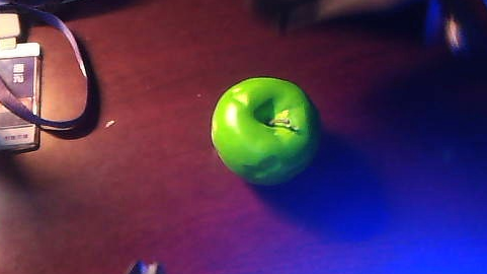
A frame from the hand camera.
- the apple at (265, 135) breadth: 0.08 metres
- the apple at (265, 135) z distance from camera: 0.31 metres
